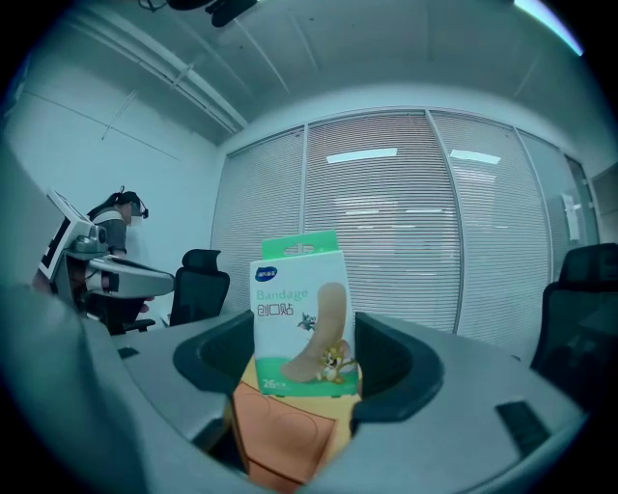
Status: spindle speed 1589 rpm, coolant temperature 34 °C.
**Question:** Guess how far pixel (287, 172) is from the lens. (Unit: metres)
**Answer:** ~1.203 m

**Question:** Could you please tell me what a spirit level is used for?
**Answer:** Checking whether a surface is level

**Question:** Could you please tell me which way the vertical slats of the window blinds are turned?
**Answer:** The slats are actually horizontal.

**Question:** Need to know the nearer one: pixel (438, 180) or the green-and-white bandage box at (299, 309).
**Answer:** The green-and-white bandage box at (299, 309)

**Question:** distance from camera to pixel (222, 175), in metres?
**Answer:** ~1.538 m

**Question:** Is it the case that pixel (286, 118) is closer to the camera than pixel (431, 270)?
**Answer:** No

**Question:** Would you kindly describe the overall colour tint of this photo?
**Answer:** The photo has a cool, bluish-green tint.

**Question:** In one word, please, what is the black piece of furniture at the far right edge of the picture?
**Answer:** Chair

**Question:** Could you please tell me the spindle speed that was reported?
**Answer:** The reported spindle speed is 1589 rpm.

